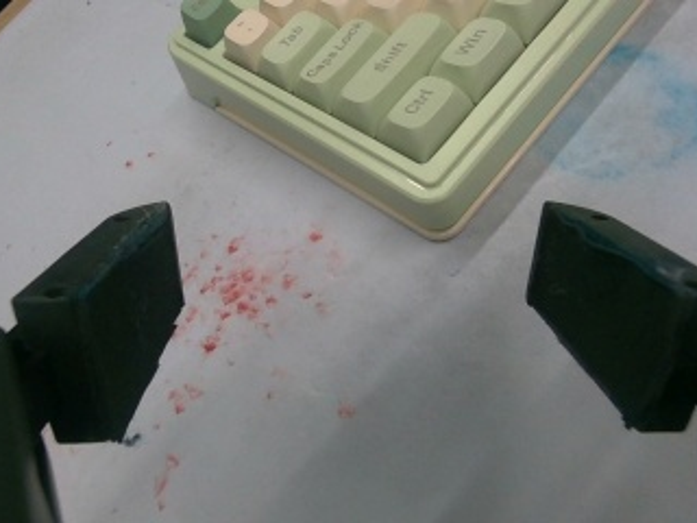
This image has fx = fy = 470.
- What's the depth to point (11, 92) (centimetres)?
- around 28.4 centimetres
- Of point (539, 347) and point (231, 327), which sits deeper in the scene?
- point (231, 327)
- Point (465, 426) is how far from the camera (centimetres)?
- around 11.8 centimetres
- Can you tell me which is farther away, point (203, 223) or point (386, 378)?
- point (203, 223)
